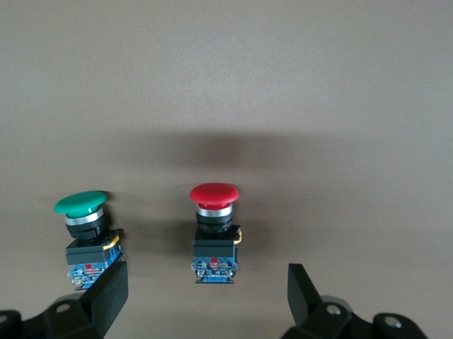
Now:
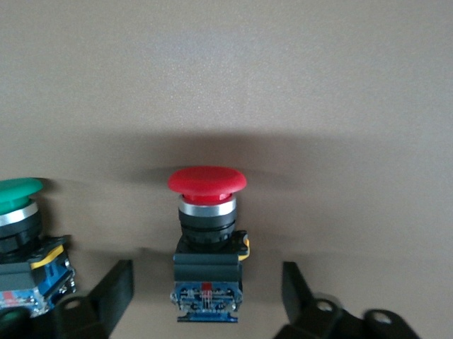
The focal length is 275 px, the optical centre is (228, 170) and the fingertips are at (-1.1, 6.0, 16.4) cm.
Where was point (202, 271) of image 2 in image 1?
[211, 250]
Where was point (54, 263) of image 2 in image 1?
[114, 246]
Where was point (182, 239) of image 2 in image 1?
[198, 231]
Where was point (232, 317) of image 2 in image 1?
[230, 280]
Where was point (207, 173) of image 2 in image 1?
[214, 189]
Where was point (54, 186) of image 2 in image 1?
[112, 196]
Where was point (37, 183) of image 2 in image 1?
[103, 196]
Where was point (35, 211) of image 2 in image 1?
[102, 213]
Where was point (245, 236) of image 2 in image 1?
[239, 229]
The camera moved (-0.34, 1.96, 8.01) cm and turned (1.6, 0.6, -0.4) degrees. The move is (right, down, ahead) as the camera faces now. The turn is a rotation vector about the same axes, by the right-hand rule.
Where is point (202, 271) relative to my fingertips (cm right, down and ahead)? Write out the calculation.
In image 1: (211, 250)
Lens distortion: small
Corrected for the turn = (211, 250) rotated by (-1.6, -0.6, 0.4) degrees = (207, 258)
Disparity in y = 258 - 271 = -13 px
Pixels from centre = 258 - 170 = 88 px
Depth = (focal length * move down - pixels from centre * move ahead) / disparity = (275 * 1.96 - 88 * 8.01) / (-13) = (539 - 704.88) / (-13) = -165.88 / (-13) = 12.8 cm
Right of the camera = (x - centre x) * depth / focal length = (202 - 228) * 12.8 / 275 = -1.2 cm
Down from the camera = (y - centre y) * depth / focal length = (271 - 170) * 12.8 / 275 = 4.7 cm
From the fingertips = (right, down, depth) - fingertips = (-1.2, 4.7, 12.8) - (-1.1, 6.0, 16.4) = (-0.1, -1.3, -3.6) cm
Is that point where the fingertips would close? maybe
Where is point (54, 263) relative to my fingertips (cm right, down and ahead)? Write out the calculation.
In image 1: (114, 246)
Lens distortion: small
Corrected for the turn = (114, 246) rotated by (-1.6, -0.6, 0.4) degrees = (109, 254)
Disparity in x = 109 - 54 = 55 px
Pixels from centre = 109 - 228 = -119 px
Depth = (focal length * move right - pixels from centre * move ahead) / disparity = (275 * (-0.34) - (-119) * 8.01) / 55 = (-93.5 - (-953.19)) / 55 = 859.69 / 55 = 15.6 cm
Right of the camera = (x - centre x) * depth / focal length = (54 - 228) * 15.6 / 275 = -9.9 cm
Down from the camera = (y - centre y) * depth / focal length = (263 - 170) * 15.6 / 275 = 5.3 cm
From the fingertips = (right, down, depth) - fingertips = (-9.9, 5.3, 15.6) - (-1.1, 6.0, 16.4) = (-8.8, -0.7, -0.8) cm
Is that point where the fingertips would close? no
